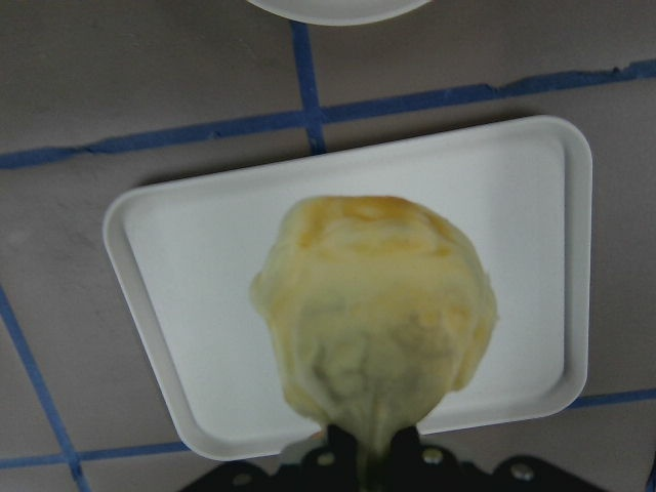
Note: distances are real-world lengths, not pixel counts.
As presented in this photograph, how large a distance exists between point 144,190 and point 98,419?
0.197 m

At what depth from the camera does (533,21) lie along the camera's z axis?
10.40 inches

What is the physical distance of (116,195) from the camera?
30.3cm

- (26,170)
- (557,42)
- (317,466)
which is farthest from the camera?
(26,170)

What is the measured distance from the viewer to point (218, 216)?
306 millimetres

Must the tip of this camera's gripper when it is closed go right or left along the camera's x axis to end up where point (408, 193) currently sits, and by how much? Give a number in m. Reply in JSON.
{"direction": "right", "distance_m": 0.037}

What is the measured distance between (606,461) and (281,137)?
36.2 cm

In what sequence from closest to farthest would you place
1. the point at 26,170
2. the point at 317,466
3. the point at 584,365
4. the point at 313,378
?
the point at 317,466, the point at 313,378, the point at 26,170, the point at 584,365

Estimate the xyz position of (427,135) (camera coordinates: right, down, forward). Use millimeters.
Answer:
(59, -67, 288)

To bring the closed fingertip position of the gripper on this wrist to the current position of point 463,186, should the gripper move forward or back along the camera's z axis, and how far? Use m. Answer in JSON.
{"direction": "forward", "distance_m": 0.138}

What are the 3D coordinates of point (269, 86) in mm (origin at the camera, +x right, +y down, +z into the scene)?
(-36, -93, 278)

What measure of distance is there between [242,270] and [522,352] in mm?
208

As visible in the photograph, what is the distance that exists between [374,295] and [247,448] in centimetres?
28.0

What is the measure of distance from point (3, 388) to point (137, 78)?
0.262 meters

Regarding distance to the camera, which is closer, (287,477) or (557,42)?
(287,477)

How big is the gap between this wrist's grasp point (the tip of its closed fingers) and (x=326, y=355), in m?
0.033

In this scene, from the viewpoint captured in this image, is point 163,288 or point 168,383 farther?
point 168,383

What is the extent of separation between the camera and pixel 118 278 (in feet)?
1.029

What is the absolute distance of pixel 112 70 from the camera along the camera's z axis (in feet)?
0.901

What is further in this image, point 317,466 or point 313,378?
point 313,378

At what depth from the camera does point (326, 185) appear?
29.8 cm

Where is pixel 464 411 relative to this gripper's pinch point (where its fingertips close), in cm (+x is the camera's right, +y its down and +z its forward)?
(9.1, 6.9, 20.4)

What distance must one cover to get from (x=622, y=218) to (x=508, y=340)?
0.361 ft

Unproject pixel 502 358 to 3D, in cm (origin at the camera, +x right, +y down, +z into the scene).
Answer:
(12.5, 8.1, 34.5)

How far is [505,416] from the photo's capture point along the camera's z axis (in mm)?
362

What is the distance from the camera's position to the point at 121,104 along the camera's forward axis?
282 mm

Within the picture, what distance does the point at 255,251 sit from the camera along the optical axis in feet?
1.034
